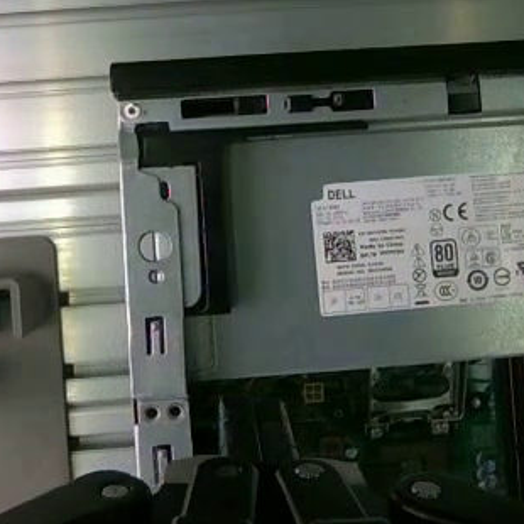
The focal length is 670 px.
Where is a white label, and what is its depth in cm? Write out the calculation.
Location: (423, 242)
Edge pixels: (427, 178), (437, 304)
Apparent span = √((437 − 427)² + (304 − 178)²) = 126 px
Actual span ≈ 4.1 cm
Depth = focal length × actual span ÷ apparent span = 670 × 4.1 ÷ 126 = 21.8 cm
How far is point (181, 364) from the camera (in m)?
0.200
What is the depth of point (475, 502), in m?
0.099
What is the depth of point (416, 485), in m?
0.105
